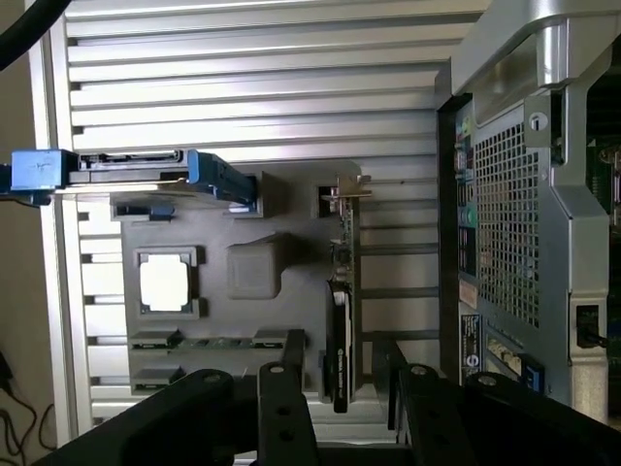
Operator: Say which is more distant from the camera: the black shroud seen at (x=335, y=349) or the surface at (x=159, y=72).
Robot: the surface at (x=159, y=72)
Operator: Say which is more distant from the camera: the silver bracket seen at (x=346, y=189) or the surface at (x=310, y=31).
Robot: the surface at (x=310, y=31)
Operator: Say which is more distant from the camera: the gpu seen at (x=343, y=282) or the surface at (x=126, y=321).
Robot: the surface at (x=126, y=321)
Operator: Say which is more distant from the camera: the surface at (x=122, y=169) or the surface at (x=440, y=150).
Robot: the surface at (x=440, y=150)
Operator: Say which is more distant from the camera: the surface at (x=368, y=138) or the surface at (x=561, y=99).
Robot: the surface at (x=368, y=138)
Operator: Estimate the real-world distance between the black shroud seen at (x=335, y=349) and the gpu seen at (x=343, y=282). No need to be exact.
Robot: 48mm
